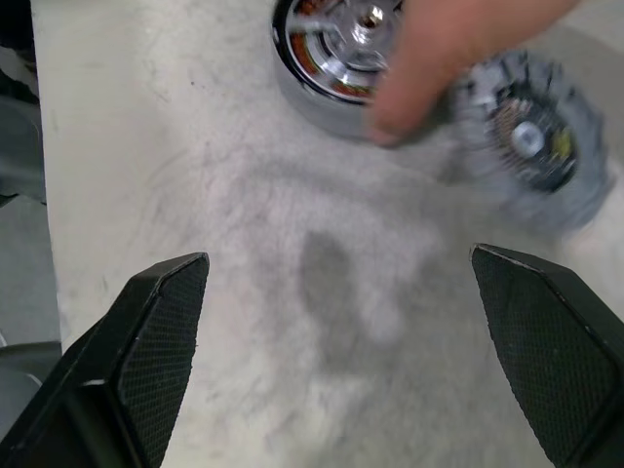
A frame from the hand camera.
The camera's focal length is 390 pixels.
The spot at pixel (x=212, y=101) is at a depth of 8.8 in.
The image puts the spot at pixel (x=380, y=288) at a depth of 7.6 in.
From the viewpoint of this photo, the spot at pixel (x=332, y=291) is 7.6 in away.
